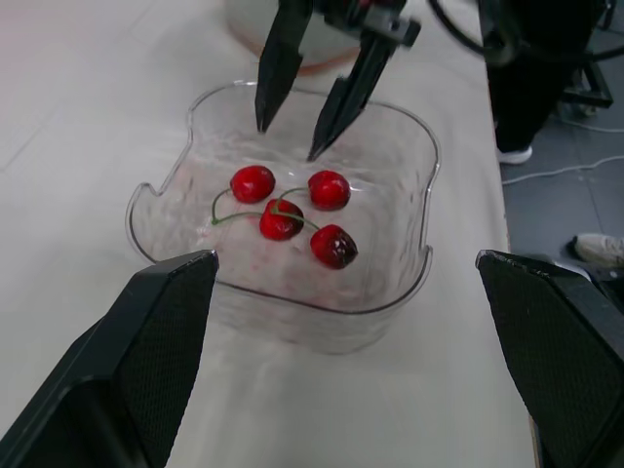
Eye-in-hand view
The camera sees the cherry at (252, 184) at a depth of 28.2 centimetres.
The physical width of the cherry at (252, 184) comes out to 3.2 centimetres.
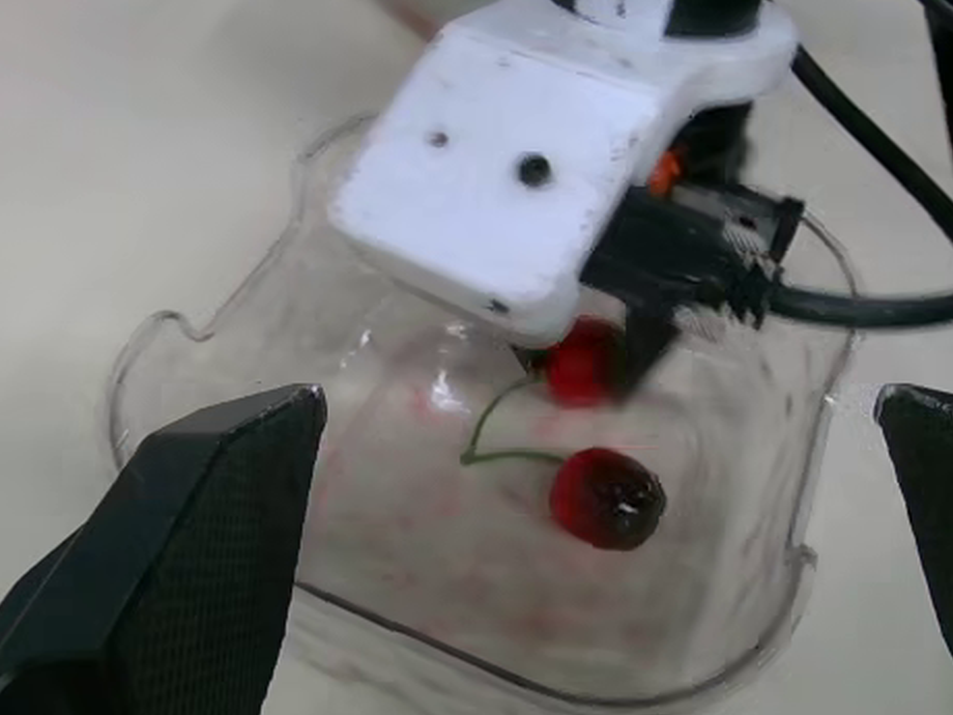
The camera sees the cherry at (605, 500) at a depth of 23.1 centimetres.
